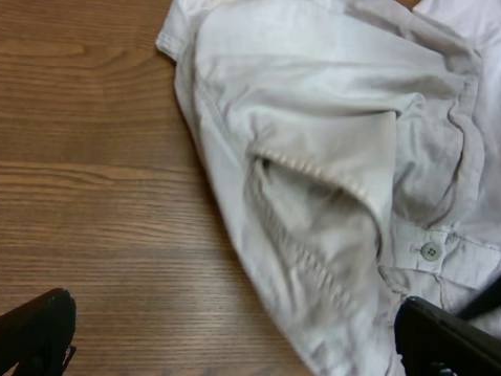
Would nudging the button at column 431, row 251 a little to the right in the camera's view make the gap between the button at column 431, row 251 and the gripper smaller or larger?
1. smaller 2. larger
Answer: 2.
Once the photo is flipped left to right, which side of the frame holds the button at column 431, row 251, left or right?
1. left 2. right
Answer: 1.
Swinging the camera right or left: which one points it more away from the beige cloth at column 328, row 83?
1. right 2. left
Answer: 2.
